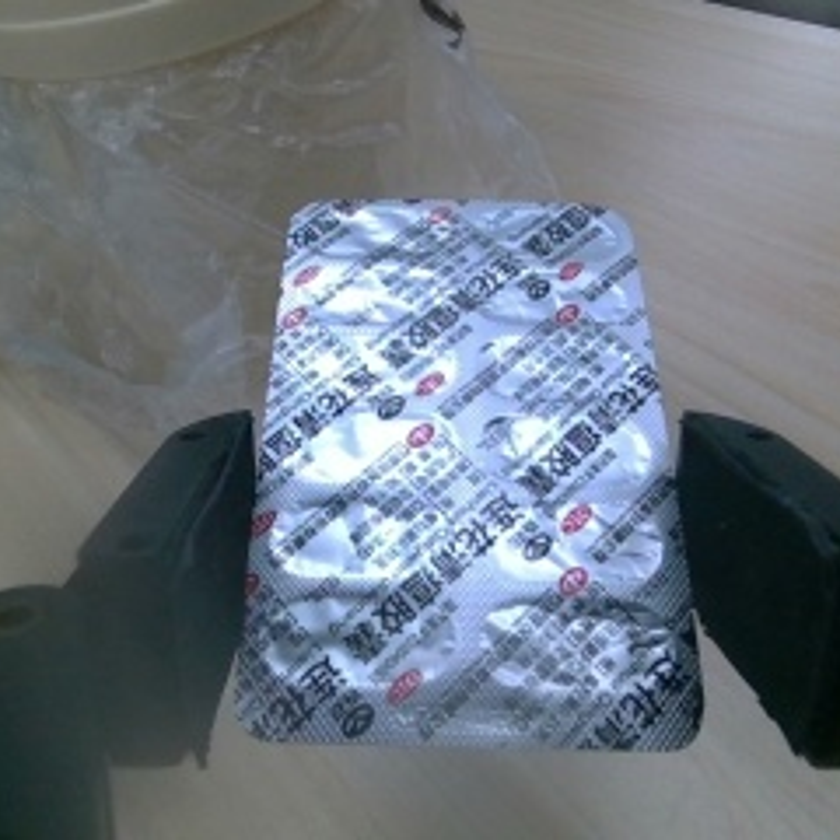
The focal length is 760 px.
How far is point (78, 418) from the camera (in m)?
0.287
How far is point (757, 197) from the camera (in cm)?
30.5
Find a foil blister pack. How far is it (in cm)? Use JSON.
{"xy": [467, 617], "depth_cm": 8.3}
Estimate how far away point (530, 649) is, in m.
0.082
